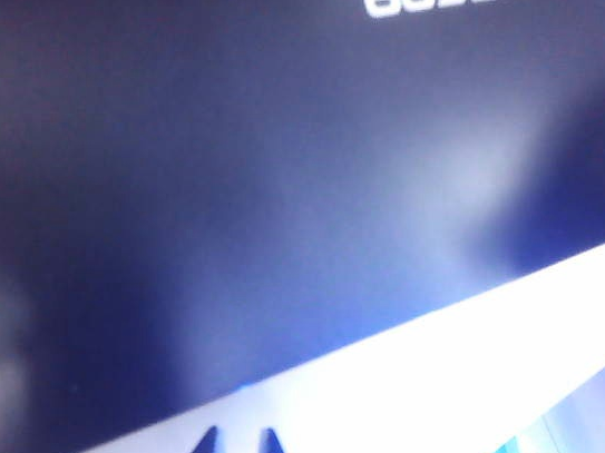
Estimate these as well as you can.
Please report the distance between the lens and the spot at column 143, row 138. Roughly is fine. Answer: about 0.11 m
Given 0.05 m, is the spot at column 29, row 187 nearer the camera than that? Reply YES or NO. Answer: NO
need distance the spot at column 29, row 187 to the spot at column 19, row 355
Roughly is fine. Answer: about 0.03 m
